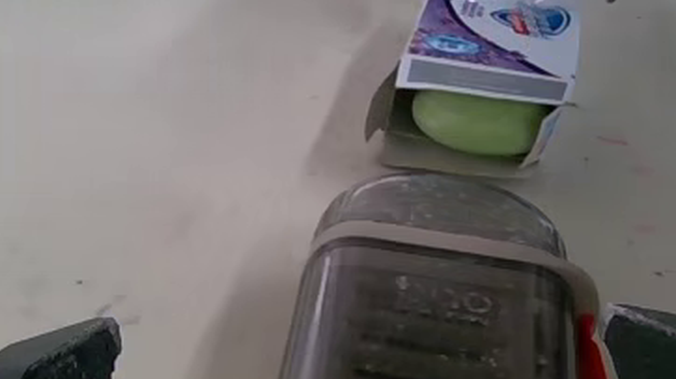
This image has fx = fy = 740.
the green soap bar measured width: 20 mm.
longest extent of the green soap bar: 43 mm.
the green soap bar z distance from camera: 253 mm.
